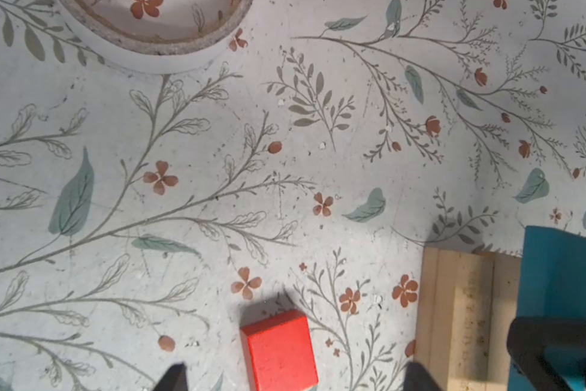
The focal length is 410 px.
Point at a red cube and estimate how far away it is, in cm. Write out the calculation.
Pixel: (279, 358)
Edges: (247, 365), (313, 351)
Span in the image = √((313 − 247)² + (365 − 351)²) = 67 px
True span ≈ 3.1 cm
Depth = focal length × true span ÷ span in the image = 410 × 3.1 ÷ 67 = 19.0 cm
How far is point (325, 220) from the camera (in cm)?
21.6
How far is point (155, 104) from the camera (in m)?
0.190
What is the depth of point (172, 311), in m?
0.183
